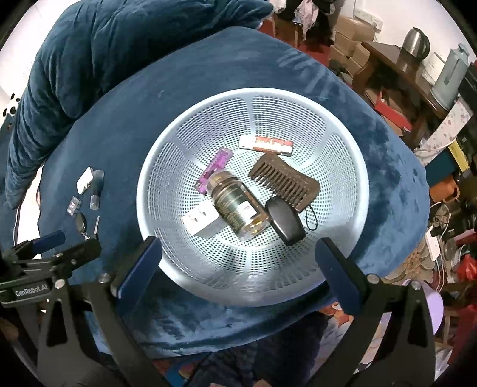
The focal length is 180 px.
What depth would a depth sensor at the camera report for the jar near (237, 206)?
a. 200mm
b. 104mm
a
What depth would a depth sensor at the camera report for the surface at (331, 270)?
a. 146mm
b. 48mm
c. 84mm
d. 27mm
c
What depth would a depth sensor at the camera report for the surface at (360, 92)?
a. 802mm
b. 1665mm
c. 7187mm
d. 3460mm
a
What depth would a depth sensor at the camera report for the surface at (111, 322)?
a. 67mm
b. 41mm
b
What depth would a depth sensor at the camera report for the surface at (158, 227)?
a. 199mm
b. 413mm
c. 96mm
a
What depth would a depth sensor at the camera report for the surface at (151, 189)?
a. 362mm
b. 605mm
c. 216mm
c
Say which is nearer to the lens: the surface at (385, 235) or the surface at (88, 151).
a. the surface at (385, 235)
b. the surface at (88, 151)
a
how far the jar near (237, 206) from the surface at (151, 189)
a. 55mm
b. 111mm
b
